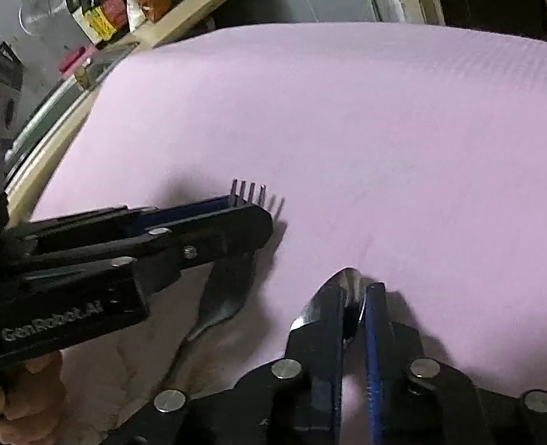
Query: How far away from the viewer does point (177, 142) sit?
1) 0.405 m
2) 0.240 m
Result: 2
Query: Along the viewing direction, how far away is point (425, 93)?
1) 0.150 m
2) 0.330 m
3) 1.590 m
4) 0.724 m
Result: 1
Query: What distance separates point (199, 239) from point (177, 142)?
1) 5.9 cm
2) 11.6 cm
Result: 2
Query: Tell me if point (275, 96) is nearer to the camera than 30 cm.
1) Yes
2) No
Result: 1
